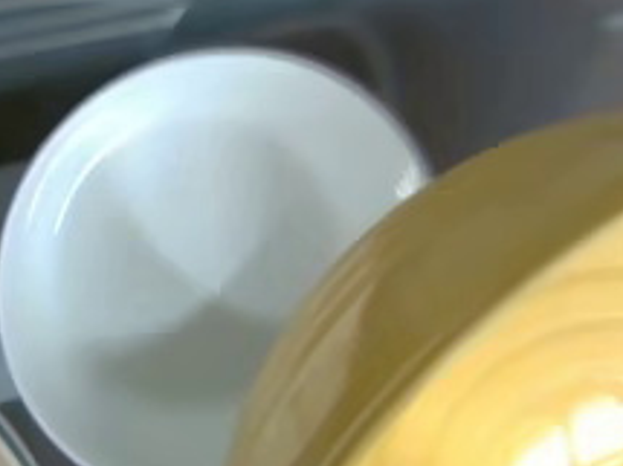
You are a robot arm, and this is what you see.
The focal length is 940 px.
How far off is the point at [346, 175] from whoever took this picture? Use cm. No need to be exact. Just the number.
27

Distance from camera to the point at [215, 59]: does it exceed 9 cm? (Y/N)
Y

Is the distance from the camera to the point at [239, 15] smaller than the distance from the camera to the point at [601, 47]? (Y/N)
N

Can you tell me which is farther away, the point at [160, 397] or the point at [523, 62]?
point at [523, 62]

